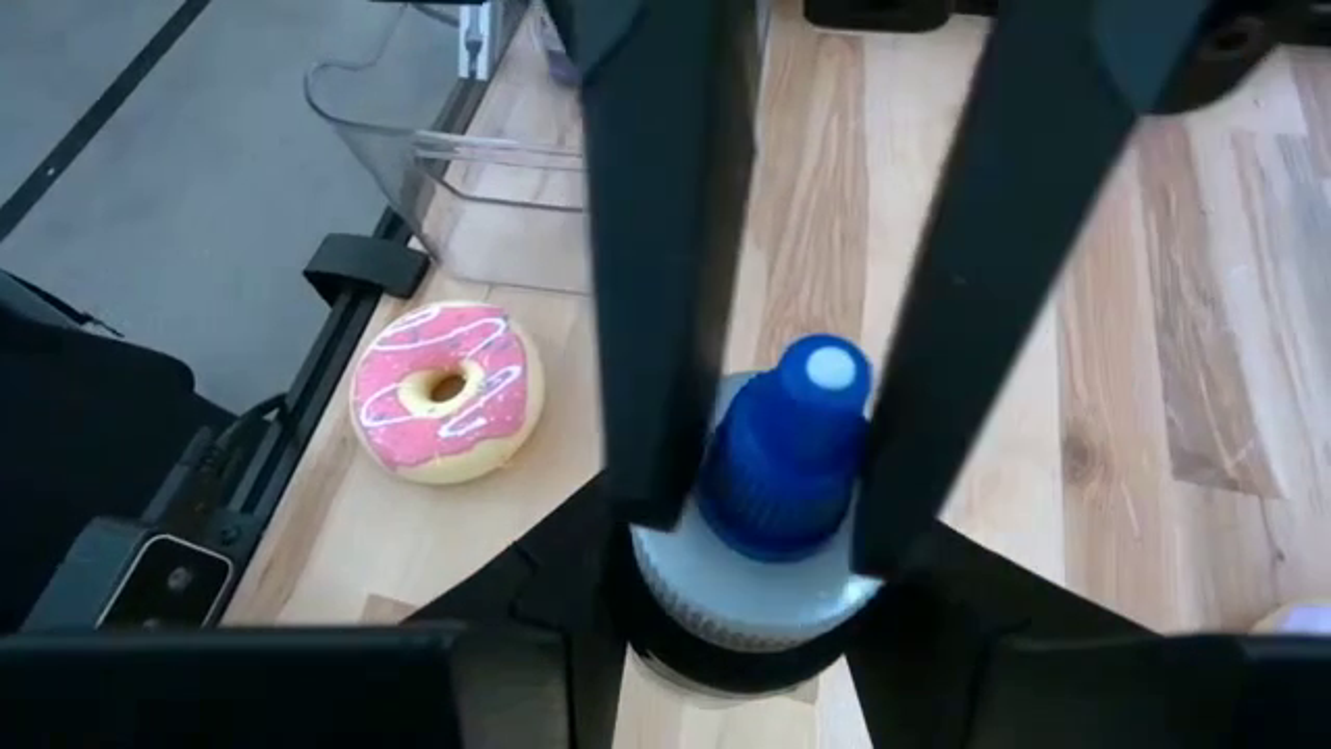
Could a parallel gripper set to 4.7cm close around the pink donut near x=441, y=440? no
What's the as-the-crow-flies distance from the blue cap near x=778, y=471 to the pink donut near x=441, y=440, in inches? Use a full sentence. The vector from the blue cap near x=778, y=471 to the pink donut near x=441, y=440 has a length of 8.9in.
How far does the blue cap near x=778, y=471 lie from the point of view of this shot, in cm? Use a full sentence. Seen from the camera, the blue cap near x=778, y=471 lies at a depth of 6.5cm.
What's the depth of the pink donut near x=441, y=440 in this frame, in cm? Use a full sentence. From where the picture was taken, the pink donut near x=441, y=440 is about 26.7cm away.
